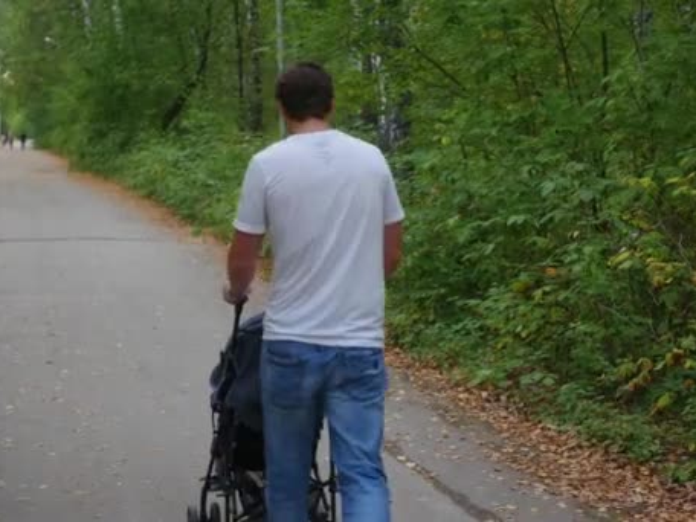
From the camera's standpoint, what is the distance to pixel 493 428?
324 inches

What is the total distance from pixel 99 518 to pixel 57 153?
51578 mm

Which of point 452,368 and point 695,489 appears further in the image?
point 452,368

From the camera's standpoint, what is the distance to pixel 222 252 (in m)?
17.4

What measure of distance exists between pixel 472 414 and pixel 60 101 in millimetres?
34310

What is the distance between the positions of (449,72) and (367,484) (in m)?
7.68

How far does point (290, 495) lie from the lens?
4523 millimetres

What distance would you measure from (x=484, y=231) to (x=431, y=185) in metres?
0.89

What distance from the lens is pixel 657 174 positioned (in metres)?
8.29

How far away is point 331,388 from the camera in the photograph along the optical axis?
4297mm

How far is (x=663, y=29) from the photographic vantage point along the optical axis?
8.89m

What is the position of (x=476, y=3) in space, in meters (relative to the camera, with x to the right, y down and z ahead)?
(1.06, -2.11, 10.15)

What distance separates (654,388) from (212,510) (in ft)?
11.8

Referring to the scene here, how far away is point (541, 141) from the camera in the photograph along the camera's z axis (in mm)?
9925

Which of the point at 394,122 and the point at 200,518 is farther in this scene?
the point at 394,122

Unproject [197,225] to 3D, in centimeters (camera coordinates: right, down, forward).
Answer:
(-249, -59, 2036)

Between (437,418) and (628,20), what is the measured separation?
3.55 meters

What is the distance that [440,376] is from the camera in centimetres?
974

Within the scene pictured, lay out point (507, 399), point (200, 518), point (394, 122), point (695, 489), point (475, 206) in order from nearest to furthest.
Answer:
point (200, 518) < point (695, 489) < point (507, 399) < point (475, 206) < point (394, 122)

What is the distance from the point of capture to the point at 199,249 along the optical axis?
693 inches

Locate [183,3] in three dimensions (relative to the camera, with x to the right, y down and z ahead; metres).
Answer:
(-4.13, -6.48, 31.00)

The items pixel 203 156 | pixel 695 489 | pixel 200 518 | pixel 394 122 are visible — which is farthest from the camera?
pixel 203 156

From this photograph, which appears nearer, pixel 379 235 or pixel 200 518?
pixel 379 235
